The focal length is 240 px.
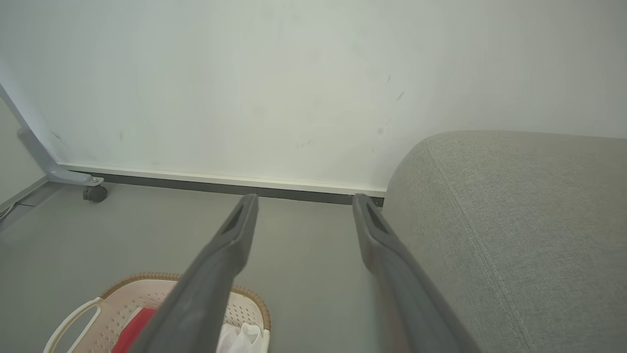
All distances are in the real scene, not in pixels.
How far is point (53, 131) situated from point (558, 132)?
1.407m

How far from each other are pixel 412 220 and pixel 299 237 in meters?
0.344

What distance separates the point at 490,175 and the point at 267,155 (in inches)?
20.38

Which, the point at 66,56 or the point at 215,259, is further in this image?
the point at 66,56

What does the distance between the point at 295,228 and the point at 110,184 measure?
0.688 meters

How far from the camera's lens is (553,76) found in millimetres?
454

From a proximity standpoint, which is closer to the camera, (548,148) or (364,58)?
(548,148)

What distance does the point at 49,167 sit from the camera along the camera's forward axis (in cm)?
72.2

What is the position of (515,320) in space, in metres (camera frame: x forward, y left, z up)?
(0.181, -0.158, -0.099)

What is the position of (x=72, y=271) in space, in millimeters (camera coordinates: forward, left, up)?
(548, 585, -185)

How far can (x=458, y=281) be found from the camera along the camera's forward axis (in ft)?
0.784

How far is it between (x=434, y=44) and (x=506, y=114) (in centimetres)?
23.0

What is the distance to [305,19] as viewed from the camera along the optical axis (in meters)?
0.463

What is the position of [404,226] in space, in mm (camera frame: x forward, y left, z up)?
(379, -143, -50)

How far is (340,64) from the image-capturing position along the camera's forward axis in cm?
50.4

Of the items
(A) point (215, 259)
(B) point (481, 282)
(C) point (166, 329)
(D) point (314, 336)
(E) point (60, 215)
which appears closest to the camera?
(C) point (166, 329)

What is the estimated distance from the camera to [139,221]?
0.679 m

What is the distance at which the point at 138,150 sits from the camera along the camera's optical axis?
2.359 feet

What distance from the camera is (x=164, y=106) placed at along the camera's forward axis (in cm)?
61.8

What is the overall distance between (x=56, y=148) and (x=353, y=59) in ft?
3.289

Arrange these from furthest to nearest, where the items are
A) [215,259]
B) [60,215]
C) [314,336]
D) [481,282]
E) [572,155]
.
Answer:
1. [60,215]
2. [314,336]
3. [572,155]
4. [481,282]
5. [215,259]

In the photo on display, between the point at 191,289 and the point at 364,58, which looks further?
the point at 364,58

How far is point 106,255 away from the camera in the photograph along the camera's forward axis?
58.7 cm
